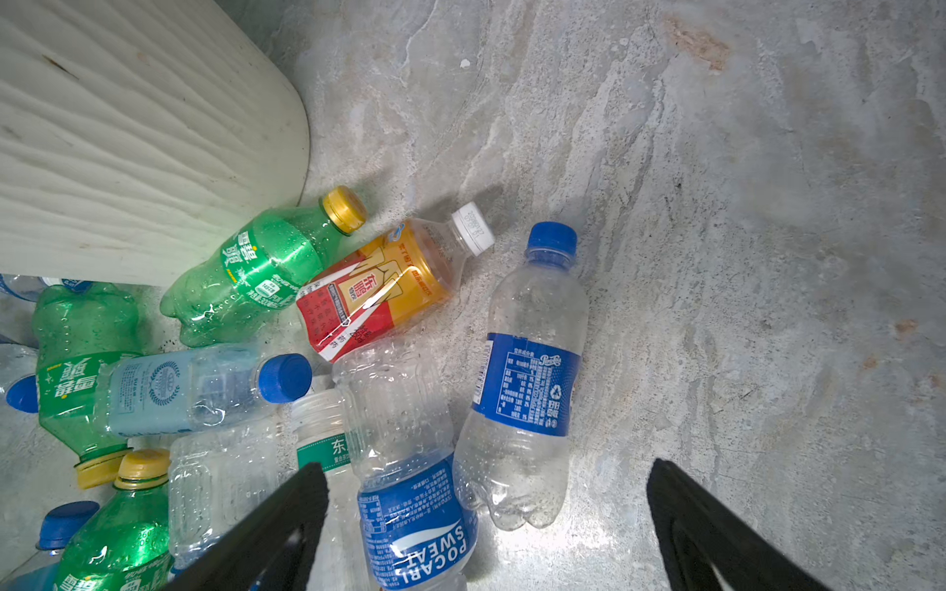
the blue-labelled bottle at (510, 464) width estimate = 5.0 cm
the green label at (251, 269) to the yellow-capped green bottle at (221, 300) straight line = 3.5 cm
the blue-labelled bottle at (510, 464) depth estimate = 16.4 cm
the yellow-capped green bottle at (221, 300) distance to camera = 23.4 cm
